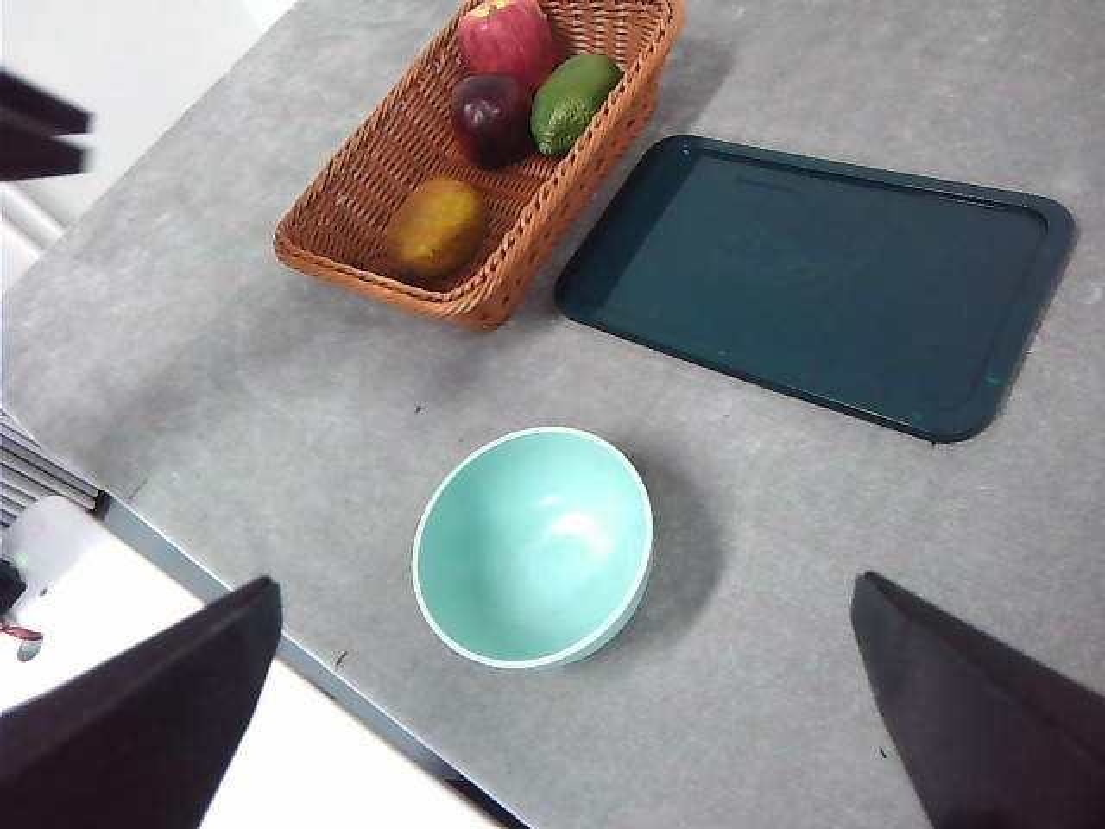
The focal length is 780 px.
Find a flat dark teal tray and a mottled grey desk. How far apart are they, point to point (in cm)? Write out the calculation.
Flat dark teal tray: pixel (812, 278), depth: about 45.4 cm
Mottled grey desk: pixel (261, 398), depth: about 54.9 cm
Difference in the image plane: about 36.4 cm
Depth difference = 54.9 - 45.4 = 9.5 cm
Total distance = sqrt(difference in the image plane^2 + depth difference^2) = sqrt(36.4^2 + 9.5^2) = 37.6 cm
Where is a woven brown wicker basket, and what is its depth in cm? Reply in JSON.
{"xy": [570, 145], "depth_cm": 53.0}
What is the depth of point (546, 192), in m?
0.48
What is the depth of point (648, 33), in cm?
55.2
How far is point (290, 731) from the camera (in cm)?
41.6
